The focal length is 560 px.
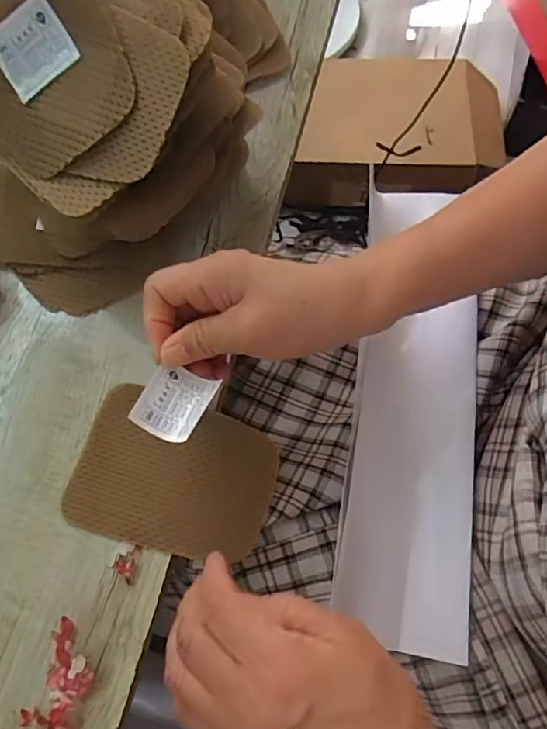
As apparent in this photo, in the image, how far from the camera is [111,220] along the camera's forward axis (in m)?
0.341

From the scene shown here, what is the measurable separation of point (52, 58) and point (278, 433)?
0.277m

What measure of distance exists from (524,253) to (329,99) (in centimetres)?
81.9

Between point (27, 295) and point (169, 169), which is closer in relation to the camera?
point (169, 169)

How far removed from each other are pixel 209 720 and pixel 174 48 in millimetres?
341

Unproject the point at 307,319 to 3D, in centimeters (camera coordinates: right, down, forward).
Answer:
(1.7, -2.3, 29.2)

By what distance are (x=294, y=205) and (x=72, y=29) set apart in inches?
31.09

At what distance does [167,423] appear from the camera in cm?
29.9

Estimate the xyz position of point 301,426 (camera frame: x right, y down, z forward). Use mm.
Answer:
(20, 46, 416)

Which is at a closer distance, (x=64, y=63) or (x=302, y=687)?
(x=302, y=687)

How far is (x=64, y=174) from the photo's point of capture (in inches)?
13.04

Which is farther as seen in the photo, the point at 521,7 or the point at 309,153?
the point at 521,7

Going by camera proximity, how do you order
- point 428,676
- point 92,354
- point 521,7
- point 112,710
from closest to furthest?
point 112,710, point 428,676, point 92,354, point 521,7

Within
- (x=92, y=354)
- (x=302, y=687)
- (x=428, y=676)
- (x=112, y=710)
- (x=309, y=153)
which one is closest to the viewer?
(x=302, y=687)

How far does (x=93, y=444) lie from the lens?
0.367 meters

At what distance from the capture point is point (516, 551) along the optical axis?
30.5cm

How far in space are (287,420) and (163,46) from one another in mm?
254

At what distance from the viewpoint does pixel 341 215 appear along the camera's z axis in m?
1.073

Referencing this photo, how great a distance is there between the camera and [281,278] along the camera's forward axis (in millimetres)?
292

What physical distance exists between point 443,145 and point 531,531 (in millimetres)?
884

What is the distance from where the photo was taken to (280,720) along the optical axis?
0.753 feet

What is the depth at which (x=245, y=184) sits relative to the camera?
0.450 metres

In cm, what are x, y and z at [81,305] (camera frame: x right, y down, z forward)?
(-14.1, -4.3, 40.7)
